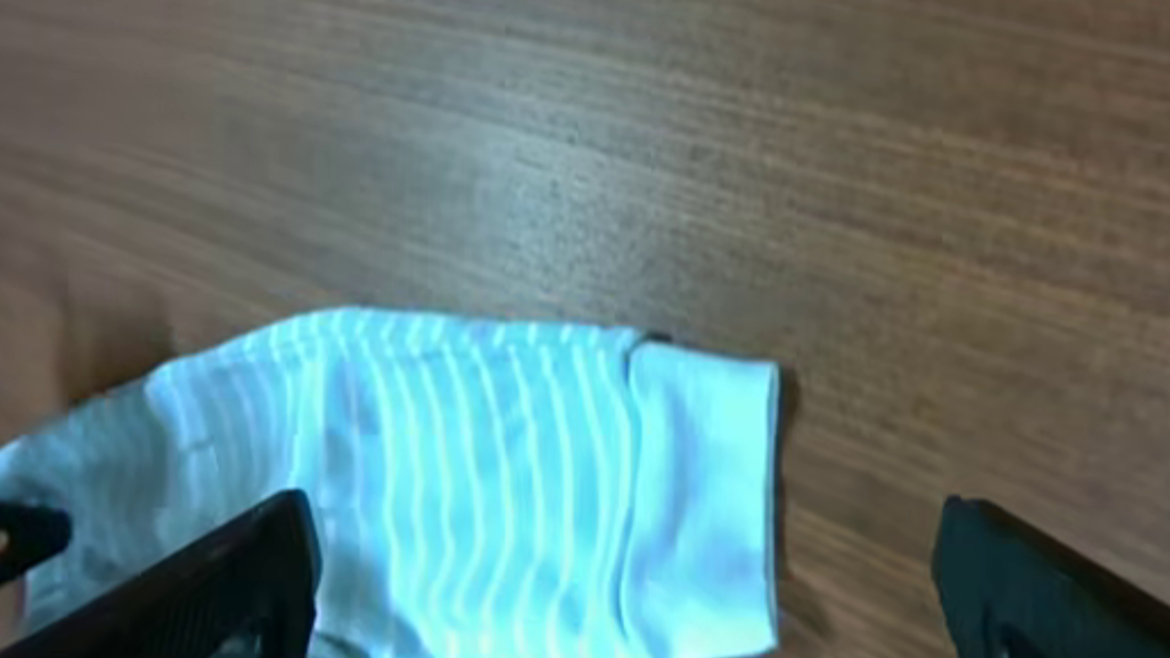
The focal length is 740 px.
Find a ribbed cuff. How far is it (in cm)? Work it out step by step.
Location: (699, 590)
Opposite edges: (636, 505), (771, 506)
Size in pixels = √((771 − 636)² + (506 − 505)²) = 135 px
Physical size ≈ 3.3 cm
Depth = focal length × physical size ÷ size in pixels = 740 × 3.3 ÷ 135 = 18.1 cm
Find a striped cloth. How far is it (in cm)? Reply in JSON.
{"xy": [526, 463], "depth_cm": 19.6}
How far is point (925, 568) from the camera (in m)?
0.16
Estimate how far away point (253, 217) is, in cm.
24.9
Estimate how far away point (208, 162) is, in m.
0.26
